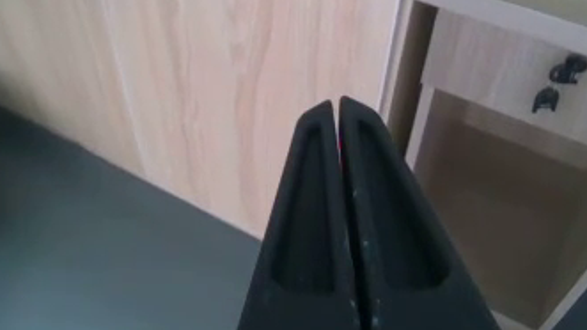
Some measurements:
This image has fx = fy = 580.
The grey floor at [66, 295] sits 109.1 cm from the camera.
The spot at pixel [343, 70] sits 71.5 cm from the camera.
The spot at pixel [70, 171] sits 125.1 cm from the camera.
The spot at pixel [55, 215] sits 118.7 cm from the camera.
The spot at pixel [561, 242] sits 105.4 cm from the camera.
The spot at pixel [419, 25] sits 66.0 cm from the camera.
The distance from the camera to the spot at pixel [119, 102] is 100.2 cm.
